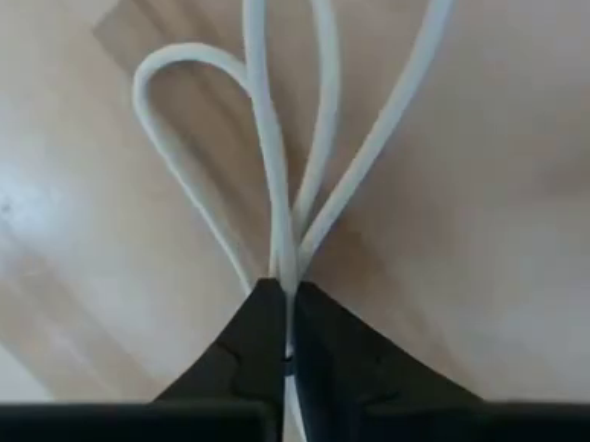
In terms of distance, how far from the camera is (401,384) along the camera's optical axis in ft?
0.212

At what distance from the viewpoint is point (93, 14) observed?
9.8cm

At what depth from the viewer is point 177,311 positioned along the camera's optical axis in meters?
0.129

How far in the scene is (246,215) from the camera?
11.2cm

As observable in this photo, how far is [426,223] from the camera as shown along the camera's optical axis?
103mm

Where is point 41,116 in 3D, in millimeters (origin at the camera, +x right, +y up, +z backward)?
(-60, 25, -112)

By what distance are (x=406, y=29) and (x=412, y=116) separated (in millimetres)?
15

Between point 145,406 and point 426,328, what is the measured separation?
0.089 meters

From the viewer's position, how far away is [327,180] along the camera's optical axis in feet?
0.341

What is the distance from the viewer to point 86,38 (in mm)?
101

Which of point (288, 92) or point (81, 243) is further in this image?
point (81, 243)

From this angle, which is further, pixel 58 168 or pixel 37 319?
pixel 37 319

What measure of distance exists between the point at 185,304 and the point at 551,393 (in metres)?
0.086

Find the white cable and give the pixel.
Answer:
(276, 137)

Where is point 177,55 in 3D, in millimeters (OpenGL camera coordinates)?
(-24, 33, -97)

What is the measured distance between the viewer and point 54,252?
13.1 cm

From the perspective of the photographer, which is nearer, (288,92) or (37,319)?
(288,92)
